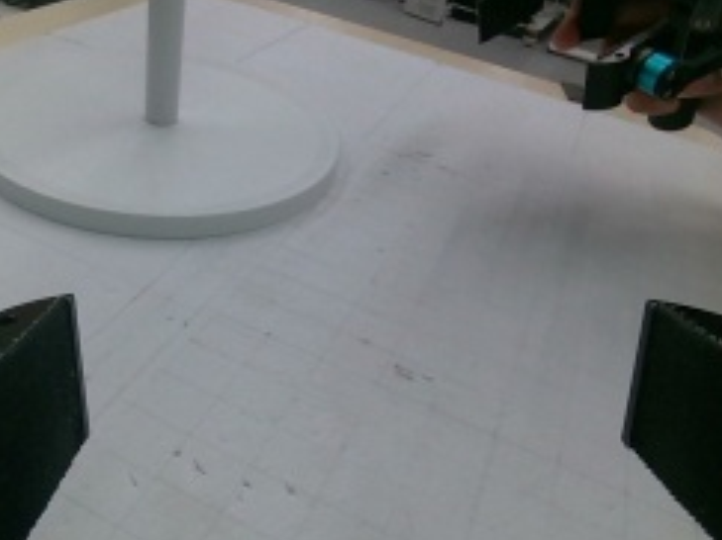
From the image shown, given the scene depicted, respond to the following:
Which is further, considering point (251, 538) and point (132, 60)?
point (132, 60)

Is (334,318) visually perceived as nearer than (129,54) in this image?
Yes

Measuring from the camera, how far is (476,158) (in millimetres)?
438

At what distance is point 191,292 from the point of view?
0.27 m

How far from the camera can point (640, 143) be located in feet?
1.72

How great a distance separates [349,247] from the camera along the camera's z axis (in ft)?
1.05

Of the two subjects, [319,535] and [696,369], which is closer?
[696,369]

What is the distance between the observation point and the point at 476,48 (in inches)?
110.41

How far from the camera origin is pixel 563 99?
0.58 metres

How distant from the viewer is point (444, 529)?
205 millimetres

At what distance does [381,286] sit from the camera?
302 millimetres

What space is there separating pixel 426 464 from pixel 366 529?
0.119 feet

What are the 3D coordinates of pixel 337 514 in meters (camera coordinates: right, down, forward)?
(-0.008, 0.077, 0.199)

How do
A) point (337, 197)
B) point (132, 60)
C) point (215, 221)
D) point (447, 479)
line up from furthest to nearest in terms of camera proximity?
point (132, 60) > point (337, 197) > point (215, 221) > point (447, 479)

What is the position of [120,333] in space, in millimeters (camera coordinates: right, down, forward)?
(-93, 25, 239)

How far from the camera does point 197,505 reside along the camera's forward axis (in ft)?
0.62

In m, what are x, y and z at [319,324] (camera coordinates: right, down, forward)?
(-0.018, 0.023, 0.270)

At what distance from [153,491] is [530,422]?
14.3 cm

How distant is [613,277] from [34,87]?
343 millimetres

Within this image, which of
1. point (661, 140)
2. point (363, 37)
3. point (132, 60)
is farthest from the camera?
point (363, 37)

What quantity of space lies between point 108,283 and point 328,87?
27.2cm

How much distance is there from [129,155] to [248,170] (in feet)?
0.20

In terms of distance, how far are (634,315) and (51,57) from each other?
0.39 m
